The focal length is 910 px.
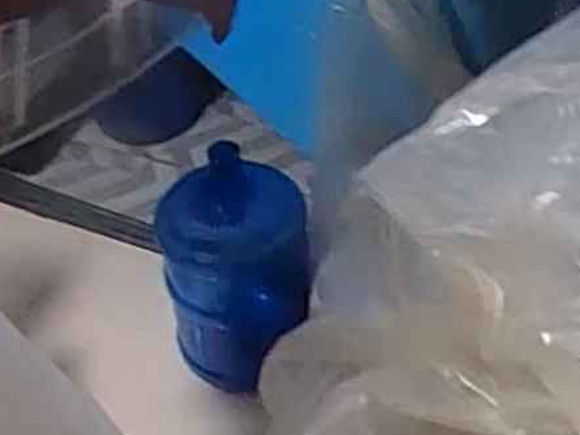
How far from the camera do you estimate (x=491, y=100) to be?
0.714m

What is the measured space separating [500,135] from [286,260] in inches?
33.09

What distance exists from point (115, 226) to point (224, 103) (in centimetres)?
54.0

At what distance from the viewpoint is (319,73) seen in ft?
4.737

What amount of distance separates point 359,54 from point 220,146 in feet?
0.877

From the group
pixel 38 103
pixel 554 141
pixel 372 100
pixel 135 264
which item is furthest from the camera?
pixel 135 264

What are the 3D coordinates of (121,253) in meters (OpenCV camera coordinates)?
(-0.377, 0.081, 2.055)

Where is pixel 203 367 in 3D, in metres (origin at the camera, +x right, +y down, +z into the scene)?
(-0.163, 0.284, 1.731)

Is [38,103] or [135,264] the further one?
[135,264]

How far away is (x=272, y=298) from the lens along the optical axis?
153.6cm

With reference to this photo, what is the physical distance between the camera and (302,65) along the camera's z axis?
1.454 m

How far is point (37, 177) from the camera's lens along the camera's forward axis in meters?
2.118

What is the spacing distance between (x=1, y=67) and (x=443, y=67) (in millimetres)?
603

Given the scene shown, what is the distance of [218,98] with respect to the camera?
244.6 centimetres

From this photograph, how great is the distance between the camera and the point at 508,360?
549 mm

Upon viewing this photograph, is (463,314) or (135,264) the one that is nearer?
(463,314)

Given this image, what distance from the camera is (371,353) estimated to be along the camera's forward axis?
59.0cm

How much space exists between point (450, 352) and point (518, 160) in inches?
6.29

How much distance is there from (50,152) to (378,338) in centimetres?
161.8

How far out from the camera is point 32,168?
2.084 metres

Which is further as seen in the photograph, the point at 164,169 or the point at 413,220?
the point at 164,169

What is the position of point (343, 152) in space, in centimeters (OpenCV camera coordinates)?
(9.2, -11.3, 156.7)

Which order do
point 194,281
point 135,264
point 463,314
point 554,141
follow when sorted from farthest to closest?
point 135,264
point 194,281
point 554,141
point 463,314
